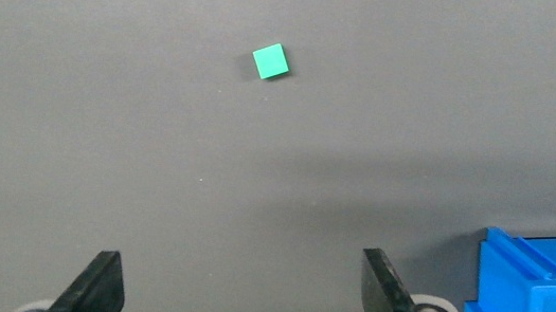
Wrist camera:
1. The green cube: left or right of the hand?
right
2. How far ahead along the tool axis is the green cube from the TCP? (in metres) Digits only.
0.362
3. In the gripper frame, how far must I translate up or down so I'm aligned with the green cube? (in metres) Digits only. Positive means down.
-0.106
